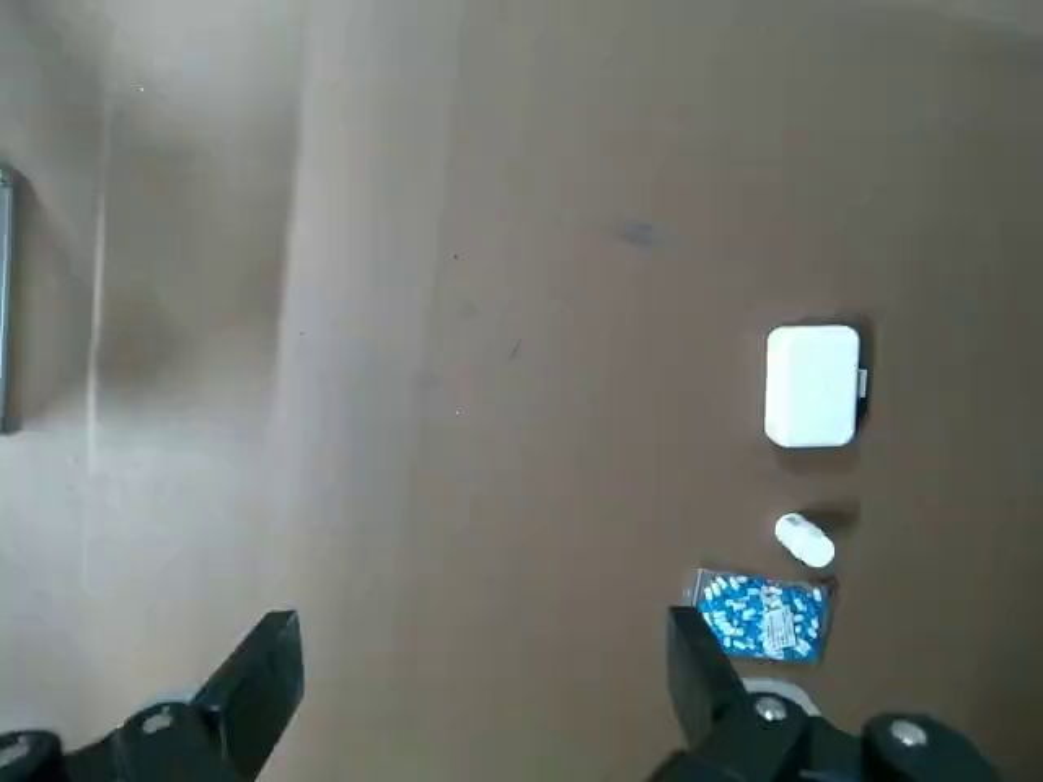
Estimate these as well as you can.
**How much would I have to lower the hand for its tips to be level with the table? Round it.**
The tips are 17 in up.

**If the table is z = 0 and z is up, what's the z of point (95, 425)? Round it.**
It's 0 in up.

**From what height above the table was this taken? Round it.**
The camera is at 23 in.

